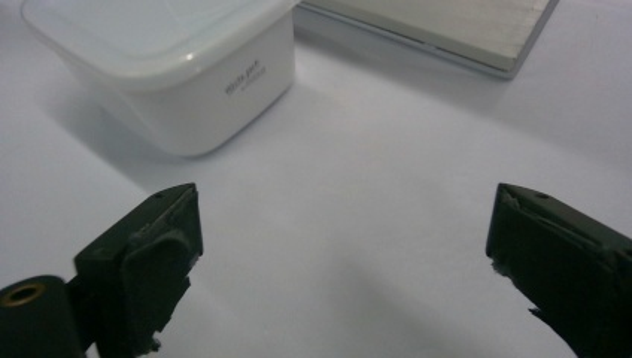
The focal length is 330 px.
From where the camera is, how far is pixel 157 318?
6.9 cm

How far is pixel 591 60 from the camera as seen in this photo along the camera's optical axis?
0.229 metres

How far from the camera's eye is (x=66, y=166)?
0.190 m

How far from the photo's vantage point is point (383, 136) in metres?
0.196

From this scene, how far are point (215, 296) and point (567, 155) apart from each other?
203 mm

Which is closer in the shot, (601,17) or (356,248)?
(356,248)

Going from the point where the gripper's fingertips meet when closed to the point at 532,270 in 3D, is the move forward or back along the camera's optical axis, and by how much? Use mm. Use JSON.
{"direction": "back", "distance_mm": 36}

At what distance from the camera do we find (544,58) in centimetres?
23.2

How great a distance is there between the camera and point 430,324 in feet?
0.450

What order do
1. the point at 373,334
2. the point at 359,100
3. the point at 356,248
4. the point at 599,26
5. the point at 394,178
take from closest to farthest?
the point at 373,334 → the point at 356,248 → the point at 394,178 → the point at 359,100 → the point at 599,26

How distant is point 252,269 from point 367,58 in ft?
0.558

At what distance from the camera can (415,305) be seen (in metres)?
0.142

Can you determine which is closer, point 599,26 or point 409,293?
point 409,293

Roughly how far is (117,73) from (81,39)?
34mm

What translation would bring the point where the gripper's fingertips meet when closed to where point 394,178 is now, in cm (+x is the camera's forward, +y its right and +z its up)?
(6.7, 3.5, 0.7)

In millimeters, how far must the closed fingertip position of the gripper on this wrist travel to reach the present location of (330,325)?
62

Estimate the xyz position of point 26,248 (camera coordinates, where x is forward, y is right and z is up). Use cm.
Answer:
(16.2, -14.6, -3.5)

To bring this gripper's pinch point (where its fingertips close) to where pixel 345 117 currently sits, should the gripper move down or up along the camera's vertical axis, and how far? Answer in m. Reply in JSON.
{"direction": "up", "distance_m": 0.046}

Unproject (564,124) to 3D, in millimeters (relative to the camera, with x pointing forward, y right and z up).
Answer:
(196, 152, 33)

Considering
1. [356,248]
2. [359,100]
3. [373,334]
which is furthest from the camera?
[359,100]

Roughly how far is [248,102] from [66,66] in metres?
0.165

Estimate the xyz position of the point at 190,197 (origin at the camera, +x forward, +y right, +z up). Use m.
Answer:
(0.084, -0.033, -0.005)

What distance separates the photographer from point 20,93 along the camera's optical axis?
228 mm

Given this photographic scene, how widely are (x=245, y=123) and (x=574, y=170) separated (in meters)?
0.190

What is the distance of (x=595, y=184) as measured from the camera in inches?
6.78

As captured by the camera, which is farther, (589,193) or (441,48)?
(441,48)

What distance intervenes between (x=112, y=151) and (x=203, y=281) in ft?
0.349
